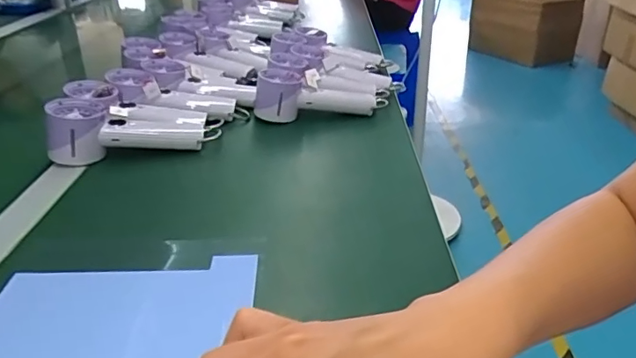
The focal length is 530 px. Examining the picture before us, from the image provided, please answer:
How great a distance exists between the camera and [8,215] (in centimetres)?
50.8

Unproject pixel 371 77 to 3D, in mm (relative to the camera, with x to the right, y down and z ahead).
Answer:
(89, -168, 863)

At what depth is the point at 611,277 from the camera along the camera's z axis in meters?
0.317

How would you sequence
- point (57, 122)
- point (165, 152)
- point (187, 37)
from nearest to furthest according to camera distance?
point (57, 122), point (165, 152), point (187, 37)

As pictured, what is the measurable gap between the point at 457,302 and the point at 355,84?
0.598 m

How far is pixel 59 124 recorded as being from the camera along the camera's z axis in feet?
1.944

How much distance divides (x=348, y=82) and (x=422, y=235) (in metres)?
0.344

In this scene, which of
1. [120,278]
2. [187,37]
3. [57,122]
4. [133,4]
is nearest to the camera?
[120,278]

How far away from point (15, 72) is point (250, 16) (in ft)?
2.658

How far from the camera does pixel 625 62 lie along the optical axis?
2.305m

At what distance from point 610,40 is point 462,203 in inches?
50.25

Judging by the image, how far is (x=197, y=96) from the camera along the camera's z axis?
754 millimetres

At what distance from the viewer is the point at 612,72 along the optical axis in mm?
2427

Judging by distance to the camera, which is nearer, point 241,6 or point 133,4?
point 241,6

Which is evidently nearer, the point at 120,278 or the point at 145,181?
the point at 120,278

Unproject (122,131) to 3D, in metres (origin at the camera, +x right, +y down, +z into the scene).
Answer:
(-0.229, -0.056, 0.628)

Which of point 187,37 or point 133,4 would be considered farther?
point 133,4

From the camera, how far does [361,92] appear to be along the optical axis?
2.632 ft

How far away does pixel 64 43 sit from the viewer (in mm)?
1486

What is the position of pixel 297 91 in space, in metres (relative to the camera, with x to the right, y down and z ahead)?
(-0.028, -0.123, 0.733)

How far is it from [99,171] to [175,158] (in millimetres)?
85

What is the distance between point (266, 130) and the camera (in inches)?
28.74

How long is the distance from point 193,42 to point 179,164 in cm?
34.1
